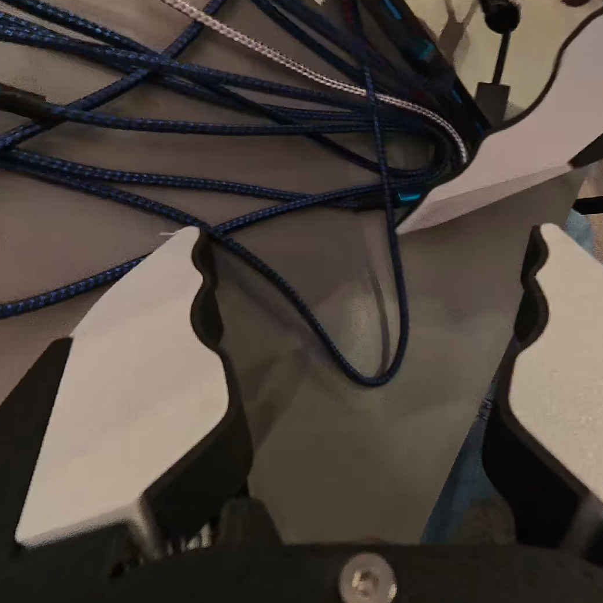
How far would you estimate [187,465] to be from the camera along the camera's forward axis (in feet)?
0.229

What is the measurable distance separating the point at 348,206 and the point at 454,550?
139 mm

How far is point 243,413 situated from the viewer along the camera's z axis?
0.080 meters

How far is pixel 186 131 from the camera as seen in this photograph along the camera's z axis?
14.0 cm

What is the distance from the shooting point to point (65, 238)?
0.435 ft

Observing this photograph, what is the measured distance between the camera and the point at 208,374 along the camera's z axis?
0.271 feet

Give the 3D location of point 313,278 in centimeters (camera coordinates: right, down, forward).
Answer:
(0.6, -0.9, 17.0)

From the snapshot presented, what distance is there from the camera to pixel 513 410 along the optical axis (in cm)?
6.9

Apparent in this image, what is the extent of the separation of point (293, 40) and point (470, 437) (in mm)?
224

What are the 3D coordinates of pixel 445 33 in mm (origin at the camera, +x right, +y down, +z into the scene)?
(67, -125, 198)

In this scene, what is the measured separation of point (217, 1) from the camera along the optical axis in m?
0.144

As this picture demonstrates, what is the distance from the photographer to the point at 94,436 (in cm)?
7.6

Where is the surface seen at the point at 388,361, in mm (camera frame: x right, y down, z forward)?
(37, 24, 190)

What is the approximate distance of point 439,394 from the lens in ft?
0.675

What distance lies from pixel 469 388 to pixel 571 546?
160mm

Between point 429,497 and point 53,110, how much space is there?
0.196 m
